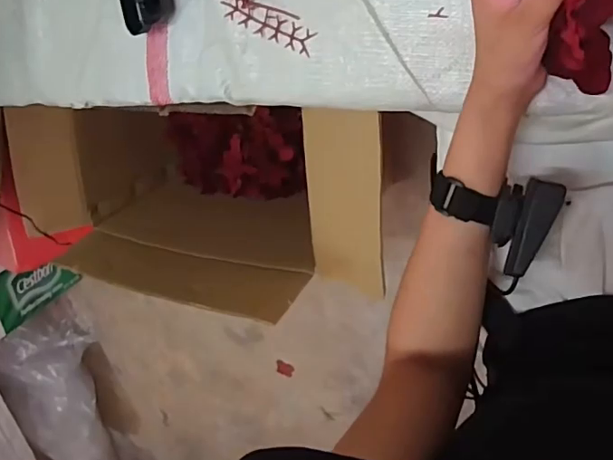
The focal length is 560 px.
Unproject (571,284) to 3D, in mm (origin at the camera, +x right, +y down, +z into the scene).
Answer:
(198, 46, 392)

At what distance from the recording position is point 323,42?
1.399 feet

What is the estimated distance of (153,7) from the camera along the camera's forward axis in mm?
472

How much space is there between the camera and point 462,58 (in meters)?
0.383

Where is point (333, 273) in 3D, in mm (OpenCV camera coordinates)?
(36, 59, 764)

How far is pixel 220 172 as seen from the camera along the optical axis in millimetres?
1064

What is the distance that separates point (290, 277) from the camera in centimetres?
82.2

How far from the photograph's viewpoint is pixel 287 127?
101.1 centimetres

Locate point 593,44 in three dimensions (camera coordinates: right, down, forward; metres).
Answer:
(0.171, -0.113, 0.291)

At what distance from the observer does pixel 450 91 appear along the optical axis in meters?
0.396

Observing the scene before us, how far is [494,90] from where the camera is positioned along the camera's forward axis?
33.7 centimetres

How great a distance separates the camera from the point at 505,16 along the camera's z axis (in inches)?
12.16
